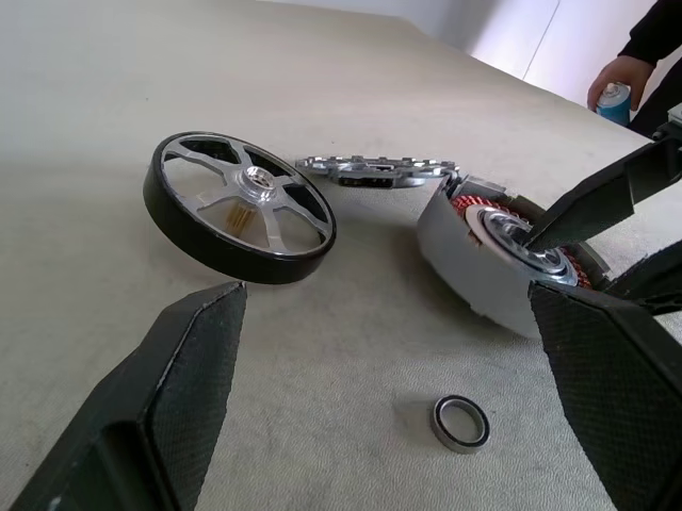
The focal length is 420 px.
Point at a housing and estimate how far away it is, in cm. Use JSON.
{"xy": [468, 265], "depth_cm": 18.4}
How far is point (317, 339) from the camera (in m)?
0.163
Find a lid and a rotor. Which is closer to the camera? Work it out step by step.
Lid: pixel (378, 171), depth ~ 22.9 cm
Rotor: pixel (240, 207), depth ~ 18.7 cm
Compare the depths: 18.7 < 22.9
Closer to the camera: rotor
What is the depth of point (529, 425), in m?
0.154
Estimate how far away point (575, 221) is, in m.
0.186
